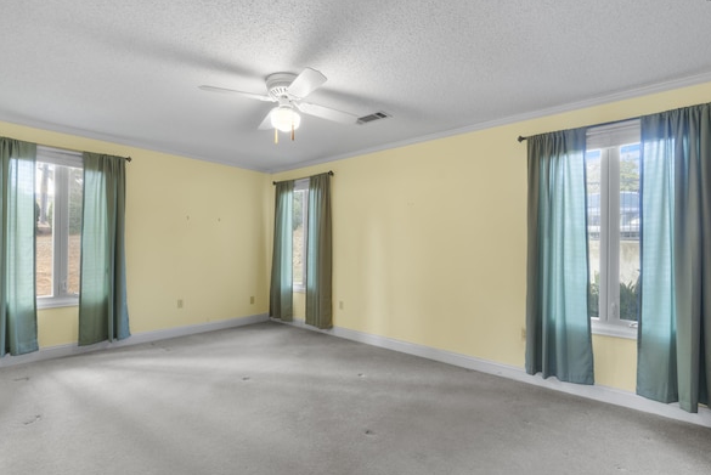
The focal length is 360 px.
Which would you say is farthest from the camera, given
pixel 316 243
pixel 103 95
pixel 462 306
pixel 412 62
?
pixel 316 243

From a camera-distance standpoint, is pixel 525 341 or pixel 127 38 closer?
pixel 127 38

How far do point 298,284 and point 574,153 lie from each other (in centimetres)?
398

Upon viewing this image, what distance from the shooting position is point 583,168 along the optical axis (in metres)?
3.09

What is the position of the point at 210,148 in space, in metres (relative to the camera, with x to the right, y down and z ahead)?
(-1.92, -1.17, 4.71)

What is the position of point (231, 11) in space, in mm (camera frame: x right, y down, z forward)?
(-666, -1210, 1926)

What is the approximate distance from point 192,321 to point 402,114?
396 cm

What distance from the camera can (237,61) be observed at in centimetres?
242

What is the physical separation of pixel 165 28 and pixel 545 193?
3.13 m

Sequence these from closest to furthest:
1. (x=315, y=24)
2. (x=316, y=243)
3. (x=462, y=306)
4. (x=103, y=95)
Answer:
(x=315, y=24) → (x=103, y=95) → (x=462, y=306) → (x=316, y=243)

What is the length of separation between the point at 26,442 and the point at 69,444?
0.29 metres

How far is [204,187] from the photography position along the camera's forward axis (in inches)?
204

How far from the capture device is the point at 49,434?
2.31m

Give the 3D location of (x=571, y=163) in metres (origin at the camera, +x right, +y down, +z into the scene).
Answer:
(1.86, -0.64, 3.14)

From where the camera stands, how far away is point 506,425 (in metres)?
2.56

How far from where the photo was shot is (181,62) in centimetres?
244

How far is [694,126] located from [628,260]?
3.49 feet

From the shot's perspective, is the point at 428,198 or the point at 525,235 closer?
the point at 525,235

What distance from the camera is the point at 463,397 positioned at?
3016 mm

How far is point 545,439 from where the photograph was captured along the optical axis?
2.40m

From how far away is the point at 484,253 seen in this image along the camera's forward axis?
146 inches

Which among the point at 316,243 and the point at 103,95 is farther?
the point at 316,243

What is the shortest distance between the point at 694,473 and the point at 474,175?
273cm
